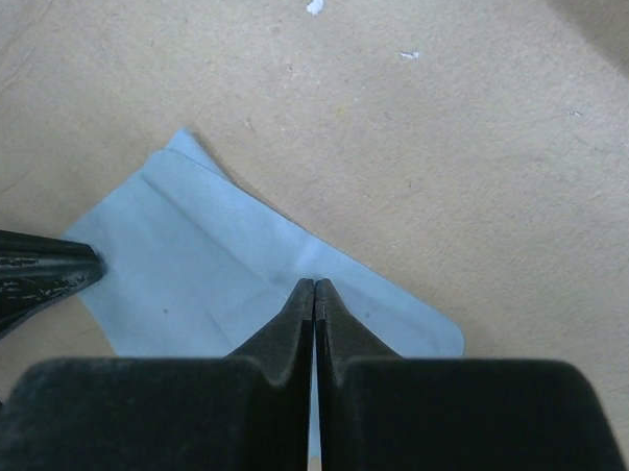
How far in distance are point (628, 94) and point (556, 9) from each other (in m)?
0.034

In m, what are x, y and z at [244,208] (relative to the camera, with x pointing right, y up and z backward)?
(-0.027, 0.010, -0.157)

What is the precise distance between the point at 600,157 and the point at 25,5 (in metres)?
0.220

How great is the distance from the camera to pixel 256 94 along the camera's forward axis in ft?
0.491

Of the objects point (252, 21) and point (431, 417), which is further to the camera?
point (252, 21)

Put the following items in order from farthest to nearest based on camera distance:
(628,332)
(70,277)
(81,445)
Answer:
(70,277), (628,332), (81,445)

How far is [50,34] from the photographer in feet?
0.538

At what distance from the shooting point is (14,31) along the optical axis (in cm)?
16.7

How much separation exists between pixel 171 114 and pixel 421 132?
9.4 centimetres

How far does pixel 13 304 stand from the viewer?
143mm

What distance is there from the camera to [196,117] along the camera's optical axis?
156 millimetres

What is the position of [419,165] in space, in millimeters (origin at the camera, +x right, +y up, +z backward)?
(36, 24, -141)

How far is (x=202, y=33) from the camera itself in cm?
15.1

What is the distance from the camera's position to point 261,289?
160 mm

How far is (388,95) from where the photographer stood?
0.459 ft

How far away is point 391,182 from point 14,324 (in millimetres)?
148

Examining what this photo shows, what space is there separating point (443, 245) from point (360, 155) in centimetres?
4.3

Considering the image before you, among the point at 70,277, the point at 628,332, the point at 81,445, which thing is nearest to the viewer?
the point at 81,445

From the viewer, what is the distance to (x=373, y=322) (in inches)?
6.00

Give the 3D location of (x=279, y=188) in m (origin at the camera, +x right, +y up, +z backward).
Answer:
(-0.013, 0.018, -0.153)

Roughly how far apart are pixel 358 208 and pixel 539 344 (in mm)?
79

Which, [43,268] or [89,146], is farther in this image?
[89,146]
